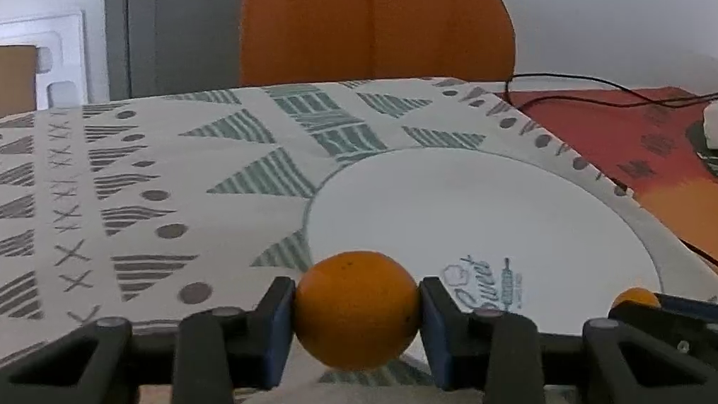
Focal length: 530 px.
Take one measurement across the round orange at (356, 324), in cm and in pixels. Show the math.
Physical size ~ 3.2 cm
Edge pixels: (356, 251), (356, 369)
Apparent size = 369 - 251 = 118 px
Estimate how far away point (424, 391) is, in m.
0.234
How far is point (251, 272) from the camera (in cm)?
28.8
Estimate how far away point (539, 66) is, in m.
1.163
